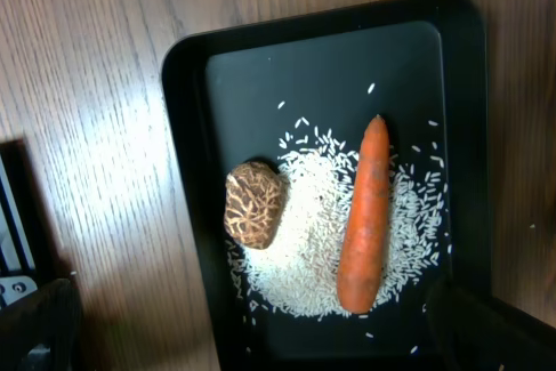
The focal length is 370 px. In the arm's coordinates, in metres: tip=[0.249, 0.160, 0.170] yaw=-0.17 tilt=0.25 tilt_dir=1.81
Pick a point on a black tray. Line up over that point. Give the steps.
Black tray: pixel (402, 43)
Where the gripper would land: (278, 159)
Error right in the image: about 0.078 m
Error up in the image: about 0.078 m
Image right, in the arm's axes = (cos(yaw), sin(yaw)) = (cos(-0.17), sin(-0.17)) = (0.986, -0.169)
Image up, in the arm's axes = (-sin(yaw), cos(yaw)) = (0.169, 0.986)
Move = error right * image right + error up * image up = 0.078 * (0.986, -0.169) + 0.078 * (0.169, 0.986) = (0.090, 0.064) m
Goal = tip + move = (0.249, 0.160) + (0.090, 0.064) = (0.339, 0.224) m
Distance to move = sqrt(0.090^2 + 0.064^2) = 0.110 m
Already lined up (within 0.02 m)? 0.110 >= 0.02, so no
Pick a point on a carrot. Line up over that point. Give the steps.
Carrot: pixel (361, 257)
Where the gripper would land: (278, 159)
Error right in the image: about 0.058 m
Error up in the image: about -0.060 m
Image right, in the arm's axes = (cos(yaw), sin(yaw)) = (cos(-0.17), sin(-0.17)) = (0.986, -0.169)
Image up, in the arm's axes = (-sin(yaw), cos(yaw)) = (0.169, 0.986)
Move = error right * image right + error up * image up = 0.058 * (0.986, -0.169) + (-0.060) * (0.169, 0.986) = (0.047, -0.069) m
Goal = tip + move = (0.249, 0.160) + (0.047, -0.069) = (0.296, 0.091) m
Distance to move = sqrt(0.047^2 + (-0.069)^2) = 0.083 m
Already lined up (within 0.02 m)? 0.083 >= 0.02, so no
